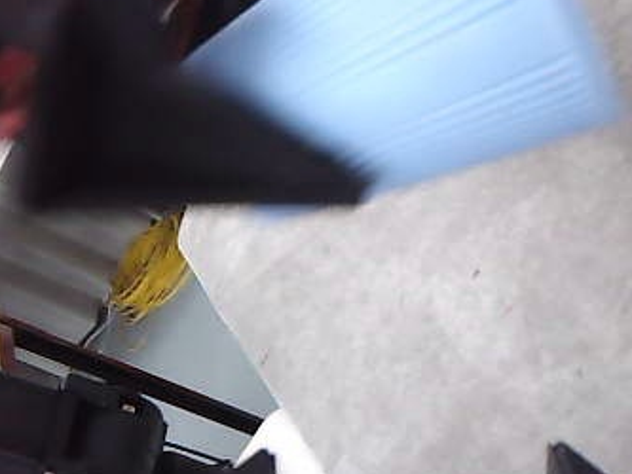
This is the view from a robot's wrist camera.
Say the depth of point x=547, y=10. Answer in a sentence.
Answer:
As far as I can tell, point x=547, y=10 is 17.2 cm from the camera.
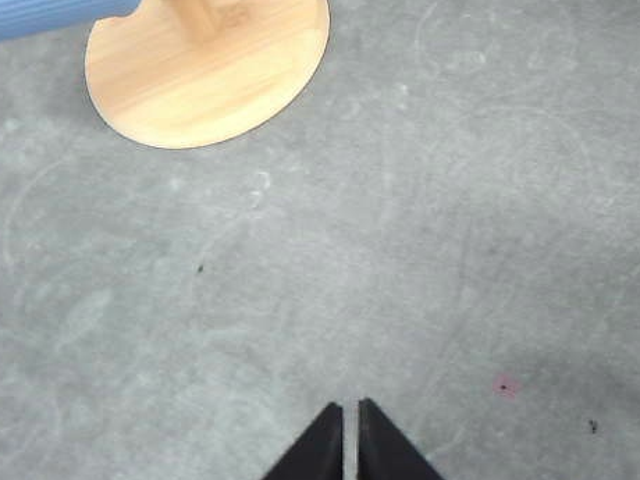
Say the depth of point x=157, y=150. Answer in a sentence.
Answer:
As far as I can tell, point x=157, y=150 is 36.4 cm from the camera.
